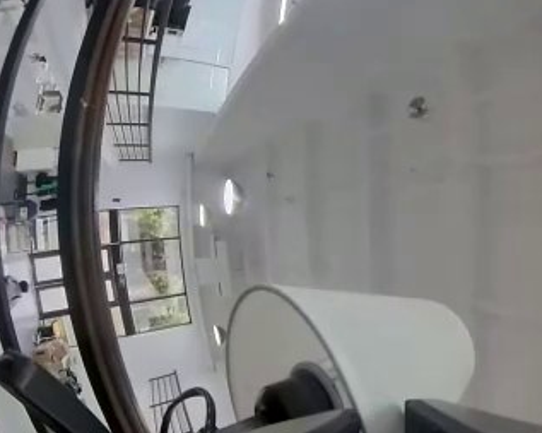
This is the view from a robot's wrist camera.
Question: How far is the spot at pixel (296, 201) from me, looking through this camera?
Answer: 446.3 cm

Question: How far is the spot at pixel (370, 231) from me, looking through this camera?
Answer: 303.1 cm

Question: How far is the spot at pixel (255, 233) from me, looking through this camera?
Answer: 570.5 cm

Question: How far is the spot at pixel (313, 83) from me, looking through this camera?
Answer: 320.1 cm

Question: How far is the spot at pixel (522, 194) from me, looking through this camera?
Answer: 139.2 cm

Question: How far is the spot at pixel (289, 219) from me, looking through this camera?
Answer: 465.3 cm

